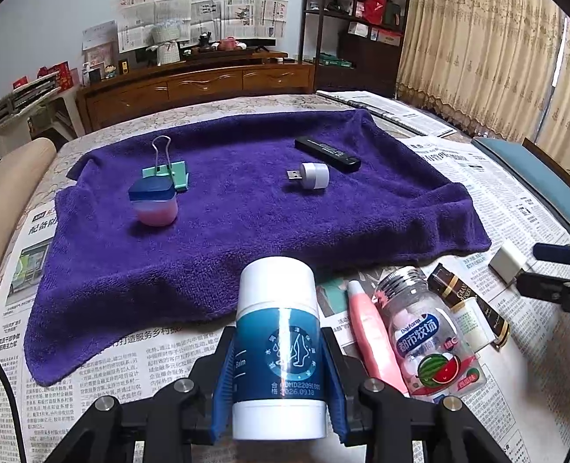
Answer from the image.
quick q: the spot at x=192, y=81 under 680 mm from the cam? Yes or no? no
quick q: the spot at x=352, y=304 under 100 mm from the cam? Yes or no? no
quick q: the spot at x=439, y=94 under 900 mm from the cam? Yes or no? no
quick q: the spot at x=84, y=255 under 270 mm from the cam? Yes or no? yes
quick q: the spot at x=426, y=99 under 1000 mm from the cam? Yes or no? no
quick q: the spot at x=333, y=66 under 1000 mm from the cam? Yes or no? no
